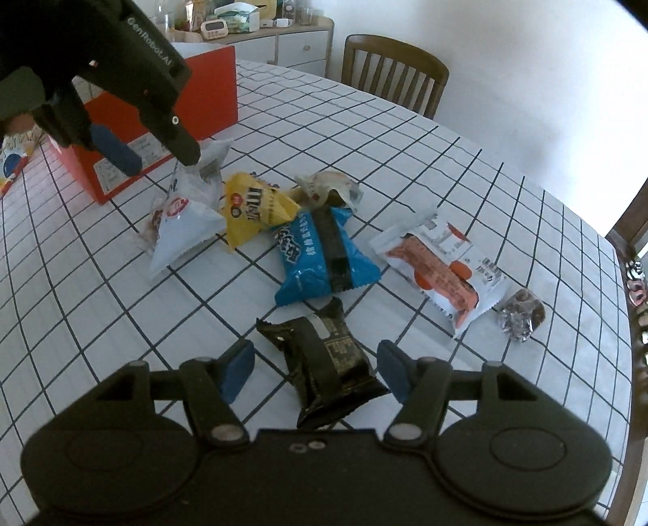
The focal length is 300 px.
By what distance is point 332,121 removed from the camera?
0.350 meters

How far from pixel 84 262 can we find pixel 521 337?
1.138 feet

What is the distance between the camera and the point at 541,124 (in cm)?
66.2

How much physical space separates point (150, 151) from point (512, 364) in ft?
1.212

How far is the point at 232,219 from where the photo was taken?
195 millimetres

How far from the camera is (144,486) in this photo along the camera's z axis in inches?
1.43

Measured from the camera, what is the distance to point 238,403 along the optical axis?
0.152 m

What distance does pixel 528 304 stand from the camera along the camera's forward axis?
7.21 inches

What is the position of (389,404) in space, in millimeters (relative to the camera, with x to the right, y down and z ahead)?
(41, 74, 160)

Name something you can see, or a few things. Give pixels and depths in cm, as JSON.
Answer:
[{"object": "bench", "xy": [465, 170], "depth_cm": 31.7}, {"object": "black packet", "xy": [324, 364], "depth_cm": 14.1}]

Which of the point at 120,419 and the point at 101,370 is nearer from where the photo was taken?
the point at 120,419

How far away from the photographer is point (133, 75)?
9.1 cm

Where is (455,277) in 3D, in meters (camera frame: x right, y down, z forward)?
(0.090, 0.001, 0.186)

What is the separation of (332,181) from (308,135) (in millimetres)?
144

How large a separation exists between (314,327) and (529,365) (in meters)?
0.167

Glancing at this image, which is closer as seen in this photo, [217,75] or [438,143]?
[217,75]

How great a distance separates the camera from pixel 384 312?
0.196 meters

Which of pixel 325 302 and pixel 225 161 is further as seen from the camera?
pixel 225 161
